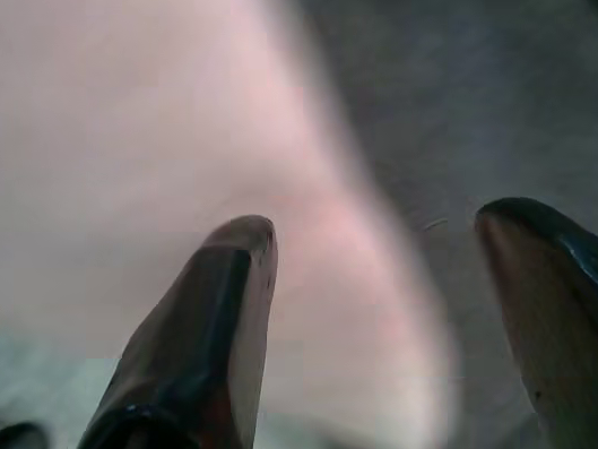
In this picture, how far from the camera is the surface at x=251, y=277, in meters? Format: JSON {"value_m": 0.07}
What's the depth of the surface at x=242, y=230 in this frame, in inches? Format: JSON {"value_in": 3}
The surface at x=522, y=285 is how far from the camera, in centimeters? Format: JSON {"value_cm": 8}
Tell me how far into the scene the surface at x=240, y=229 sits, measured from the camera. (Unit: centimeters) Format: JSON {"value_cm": 8}
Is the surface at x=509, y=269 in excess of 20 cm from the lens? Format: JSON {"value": false}
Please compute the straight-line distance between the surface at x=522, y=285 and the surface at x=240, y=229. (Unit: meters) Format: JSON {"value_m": 0.05}
